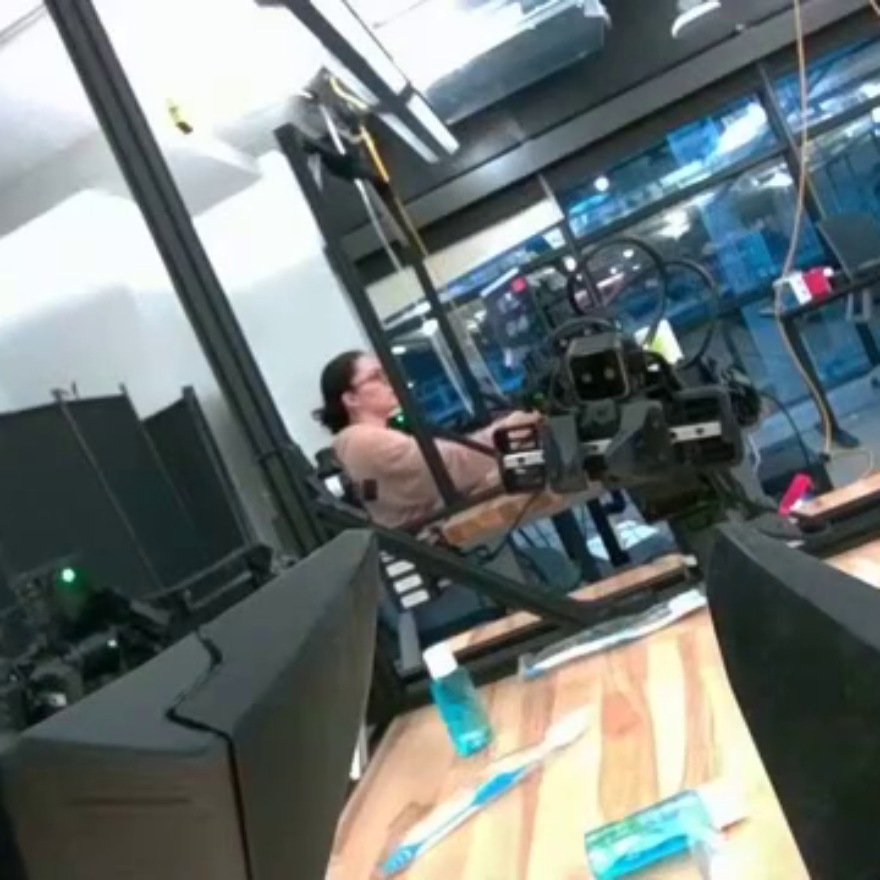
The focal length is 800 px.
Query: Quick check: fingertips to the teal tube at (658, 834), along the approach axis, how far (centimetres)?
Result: 24.0 centimetres ahead.
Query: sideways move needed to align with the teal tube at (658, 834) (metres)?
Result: Should be 0.087 metres to the right.
